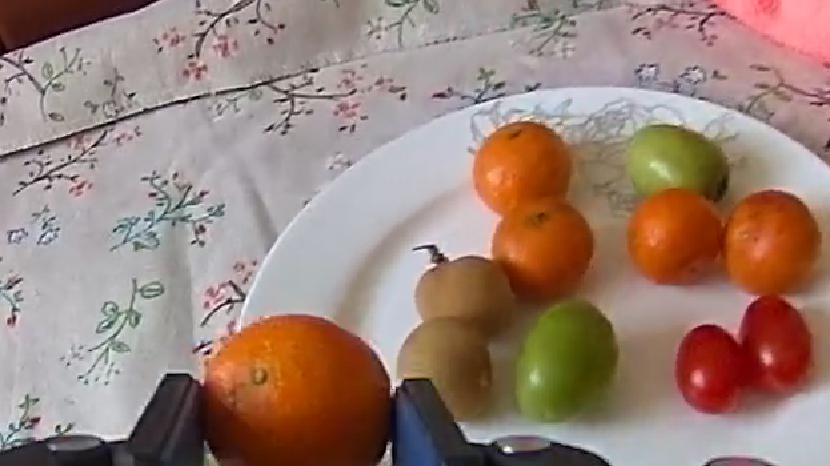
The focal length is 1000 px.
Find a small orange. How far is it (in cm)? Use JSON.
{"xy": [545, 241], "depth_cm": 29.0}
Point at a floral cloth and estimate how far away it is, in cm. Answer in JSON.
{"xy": [35, 236], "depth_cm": 41.3}
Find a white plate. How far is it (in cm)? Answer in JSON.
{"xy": [345, 260], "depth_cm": 33.1}
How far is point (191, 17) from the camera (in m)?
0.437
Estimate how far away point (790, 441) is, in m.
0.234
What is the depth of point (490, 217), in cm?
33.1
